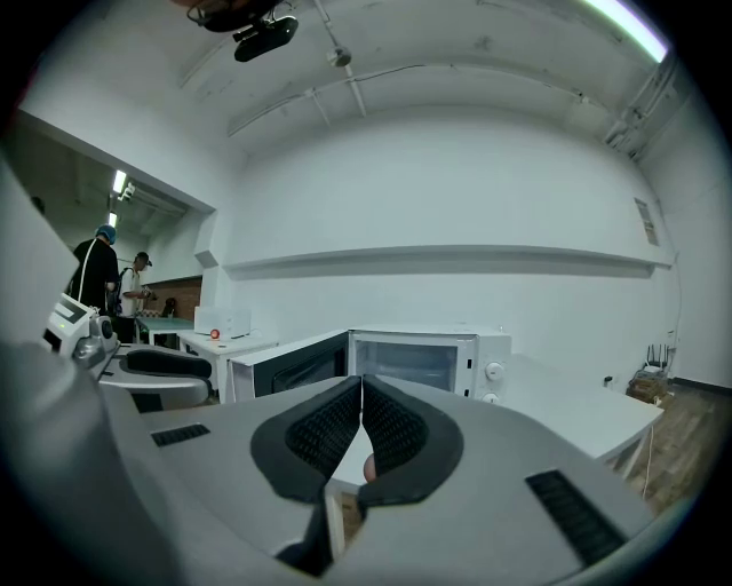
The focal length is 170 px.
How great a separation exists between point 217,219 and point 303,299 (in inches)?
55.12

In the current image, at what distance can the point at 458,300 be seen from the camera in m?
1.069

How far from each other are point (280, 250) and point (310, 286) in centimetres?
40.4

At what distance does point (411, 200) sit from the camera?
110.1 centimetres

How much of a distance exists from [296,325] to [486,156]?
2.066m

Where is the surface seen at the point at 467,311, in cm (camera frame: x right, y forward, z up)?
(67.5, 104.4, -14.7)

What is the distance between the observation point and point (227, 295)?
1592 mm

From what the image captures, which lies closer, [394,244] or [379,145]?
[394,244]

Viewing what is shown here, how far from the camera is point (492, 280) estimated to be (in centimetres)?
101.9

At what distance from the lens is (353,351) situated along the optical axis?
1.517 ft

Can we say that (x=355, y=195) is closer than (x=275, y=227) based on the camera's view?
Yes

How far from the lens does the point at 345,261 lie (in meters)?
1.311

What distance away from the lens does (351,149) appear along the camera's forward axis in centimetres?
130.1

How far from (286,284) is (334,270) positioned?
47.7cm

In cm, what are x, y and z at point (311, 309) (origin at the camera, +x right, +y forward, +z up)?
(-43.1, 134.3, -15.9)

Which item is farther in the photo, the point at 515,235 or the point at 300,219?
the point at 300,219

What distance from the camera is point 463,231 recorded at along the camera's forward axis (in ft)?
3.231

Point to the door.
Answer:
(288, 366)
